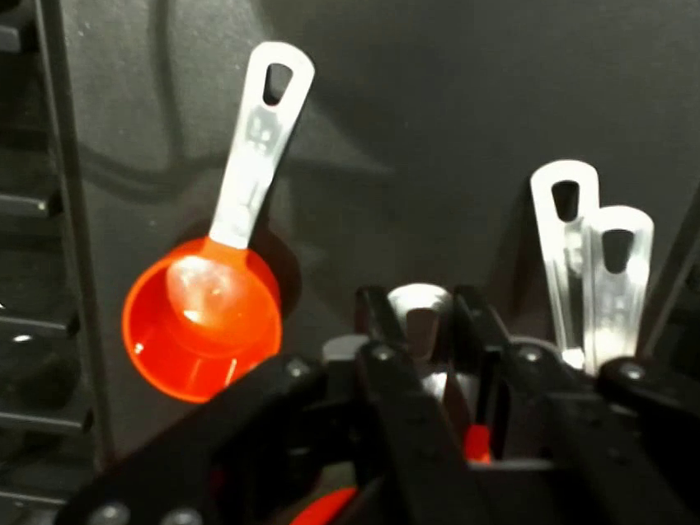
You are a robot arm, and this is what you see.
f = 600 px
Input: Based on this photo, what's the distance between the dark stovetop plate seen at column 448, row 86 and the slim silver handle seen at column 419, row 294? Reply in plain English.
Output: Estimated: 0.073 meters.
Input: If you measured from the camera, how much farther would the red measuring cup seen at column 188, row 329 be than the slim silver handle seen at column 419, row 294? Reply in plain English.
Output: 0.064 meters behind.
Input: Please tell me the depth of the dark stovetop plate seen at column 448, row 86 as seen from the camera. Reply in plain English.
Output: Its depth is about 0.200 meters.
Input: Is the surface at column 303, row 61 at a shallower depth than the surface at column 443, row 512?
Output: nope
Input: Let me know the depth of the surface at column 325, row 199. Reply in plain English.
Output: Its depth is about 0.220 meters.
Input: What's the camera's distance to the surface at column 644, row 461? Reply in plain English.
Output: Approximately 0.092 meters.
